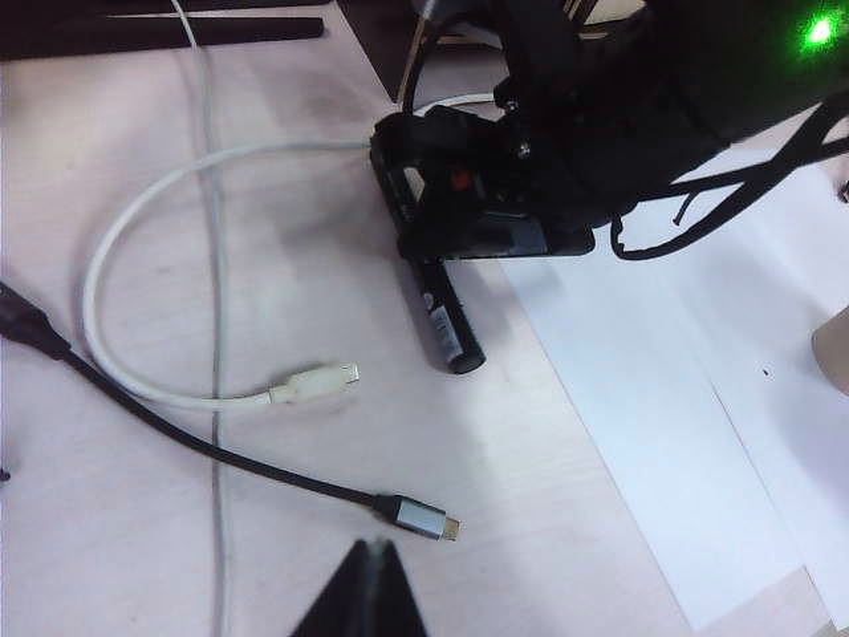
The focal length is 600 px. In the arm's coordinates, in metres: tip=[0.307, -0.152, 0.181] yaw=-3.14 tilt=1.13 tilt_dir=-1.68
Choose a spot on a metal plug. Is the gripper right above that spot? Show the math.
Metal plug: pixel (418, 519)
Where the gripper would land: below the picture
Offset right in the picture ≈ 0.038 m
Offset up in the picture ≈ 0.050 m
Picture right, in the arm's axes = (cos(yaw), sin(yaw)) = (cos(-3.14), sin(-3.14)) = (-1.000, -0.002)
Picture up, in the arm's axes = (-sin(yaw), cos(yaw)) = (0.002, -1.000)
Move = offset right * picture right + offset up * picture up = 0.038 * (-1.000, -0.002) + 0.050 * (0.002, -1.000) = (-0.038, -0.050) m
Target = tip + move = (0.307, -0.152) + (-0.038, -0.050) = (0.269, -0.202) m
Length of the move = sqrt((-0.038)^2 + (-0.050)^2) = 0.063 m
Lined up (within 0.02 m)? 0.063 >= 0.02, so no
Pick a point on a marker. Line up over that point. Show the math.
Marker: pixel (447, 320)
Where the gripper would land: below the picture
Offset right in the picture ≈ 0.045 m
Offset up in the picture ≈ 0.140 m
Picture right, in the arm's axes = (cos(yaw), sin(yaw)) = (cos(-3.14), sin(-3.14)) = (-1.000, -0.002)
Picture up, in the arm's axes = (-sin(yaw), cos(yaw)) = (0.002, -1.000)
Move = offset right * picture right + offset up * picture up = 0.045 * (-1.000, -0.002) + 0.140 * (0.002, -1.000) = (-0.045, -0.140) m
Target = tip + move = (0.307, -0.152) + (-0.045, -0.140) = (0.262, -0.292) m
Length of the move = sqrt((-0.045)^2 + (-0.140)^2) = 0.147 m
Lined up already (within 0.02 m)? 0.147 >= 0.02, so no
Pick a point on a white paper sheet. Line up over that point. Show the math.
White paper sheet: pixel (691, 439)
Where the gripper would land: below the picture
Offset right in the picture ≈ 0.182 m
Offset up in the picture ≈ 0.107 m
Picture right, in the arm's axes = (cos(yaw), sin(yaw)) = (cos(-3.14), sin(-3.14)) = (-1.000, -0.002)
Picture up, in the arm's axes = (-sin(yaw), cos(yaw)) = (0.002, -1.000)
Move = offset right * picture right + offset up * picture up = 0.182 * (-1.000, -0.002) + 0.107 * (0.002, -1.000) = (-0.182, -0.107) m
Target = tip + move = (0.307, -0.152) + (-0.182, -0.107) = (0.125, -0.259) m
Length of the move = sqrt((-0.182)^2 + (-0.107)^2) = 0.211 m
Lined up already (within 0.02 m)? 0.211 >= 0.02, so no
